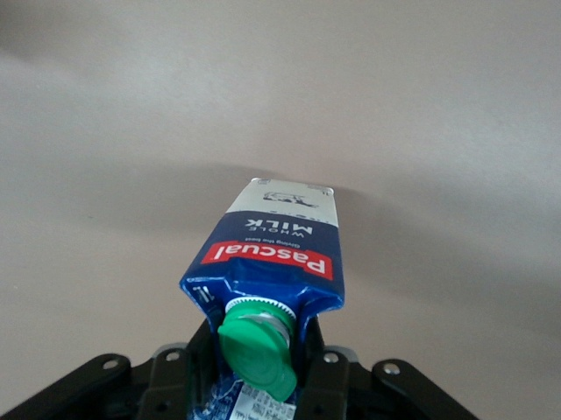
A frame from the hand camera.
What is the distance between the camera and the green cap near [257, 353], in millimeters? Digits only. 120
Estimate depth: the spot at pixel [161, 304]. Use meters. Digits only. 0.44
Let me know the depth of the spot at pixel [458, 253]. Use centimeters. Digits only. 40
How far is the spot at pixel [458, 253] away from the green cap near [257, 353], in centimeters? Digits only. 36
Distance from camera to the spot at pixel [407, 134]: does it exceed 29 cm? Yes
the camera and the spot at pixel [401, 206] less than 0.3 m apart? No
